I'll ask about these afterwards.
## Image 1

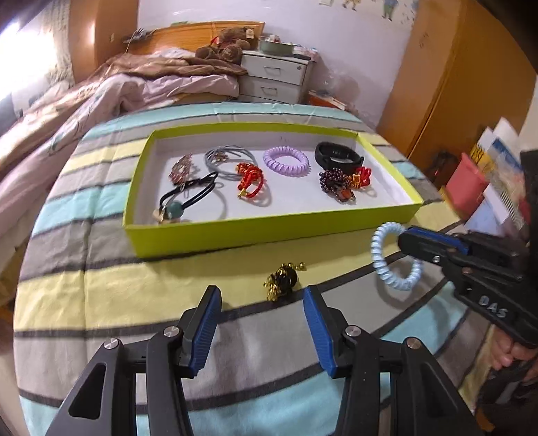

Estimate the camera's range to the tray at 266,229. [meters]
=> 0.145
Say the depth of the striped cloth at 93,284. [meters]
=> 0.107
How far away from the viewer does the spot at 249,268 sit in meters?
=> 0.145
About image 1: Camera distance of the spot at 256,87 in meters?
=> 1.134
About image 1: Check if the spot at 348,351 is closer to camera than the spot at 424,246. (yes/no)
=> Yes
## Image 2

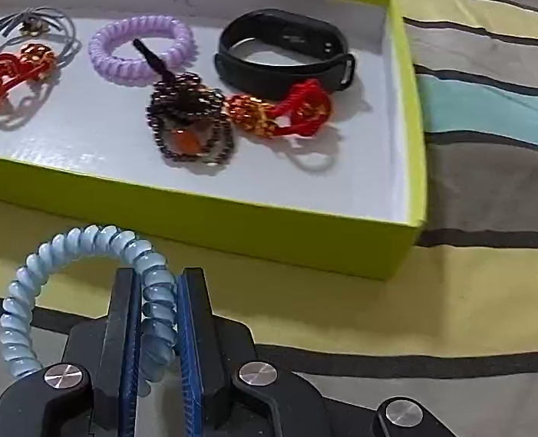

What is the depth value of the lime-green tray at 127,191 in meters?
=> 0.142
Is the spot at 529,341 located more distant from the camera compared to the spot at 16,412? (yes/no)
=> Yes
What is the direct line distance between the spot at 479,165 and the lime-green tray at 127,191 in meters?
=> 0.153
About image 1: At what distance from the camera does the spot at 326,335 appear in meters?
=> 0.074
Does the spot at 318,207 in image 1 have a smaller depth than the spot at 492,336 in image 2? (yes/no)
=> No
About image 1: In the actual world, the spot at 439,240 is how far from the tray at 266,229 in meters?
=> 0.131
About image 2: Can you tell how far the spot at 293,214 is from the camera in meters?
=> 0.139
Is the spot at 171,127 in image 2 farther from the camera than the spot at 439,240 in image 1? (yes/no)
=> Yes
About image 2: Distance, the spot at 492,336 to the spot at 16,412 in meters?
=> 0.153
